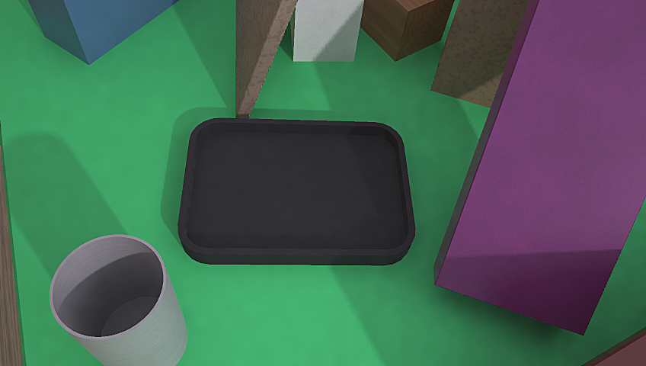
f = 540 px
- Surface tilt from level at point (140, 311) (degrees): 0
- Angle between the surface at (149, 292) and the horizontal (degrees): 88
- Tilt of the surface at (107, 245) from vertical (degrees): 0
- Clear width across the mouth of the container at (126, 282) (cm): 3.7
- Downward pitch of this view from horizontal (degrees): 57
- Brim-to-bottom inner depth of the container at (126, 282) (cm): 5.8
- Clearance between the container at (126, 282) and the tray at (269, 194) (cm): 2.4
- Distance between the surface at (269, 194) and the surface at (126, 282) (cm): 8.6
